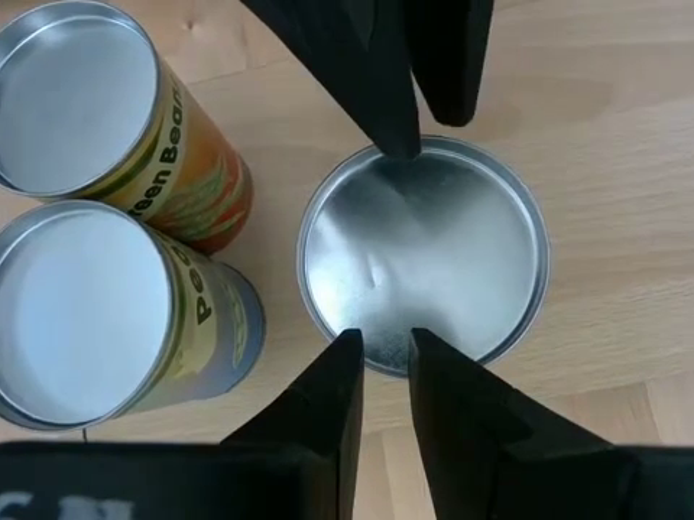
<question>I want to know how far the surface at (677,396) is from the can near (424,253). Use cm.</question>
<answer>20.2 cm</answer>
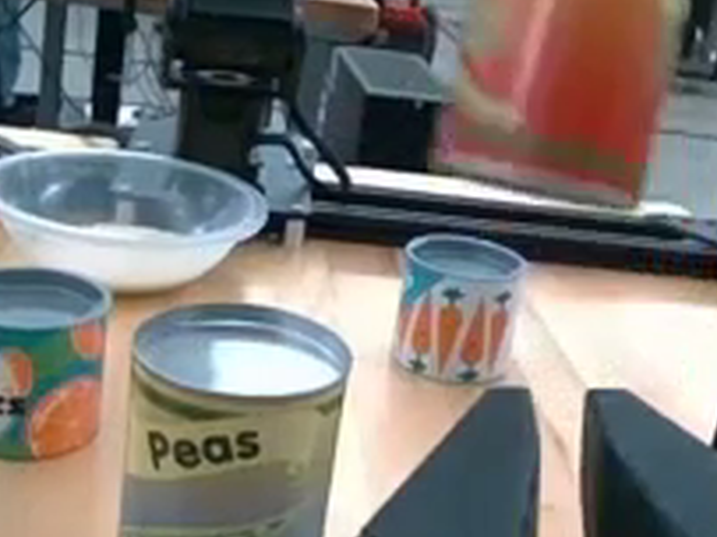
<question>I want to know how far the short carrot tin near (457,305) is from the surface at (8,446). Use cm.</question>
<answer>22.0 cm</answer>
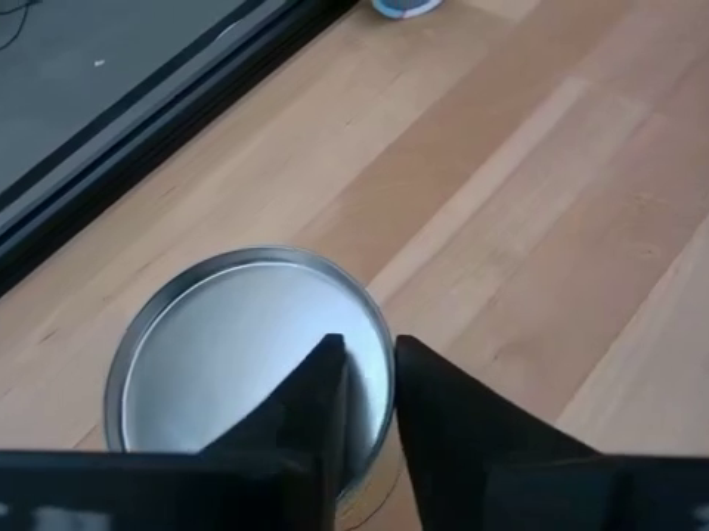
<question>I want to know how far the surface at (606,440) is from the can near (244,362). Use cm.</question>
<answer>14.4 cm</answer>
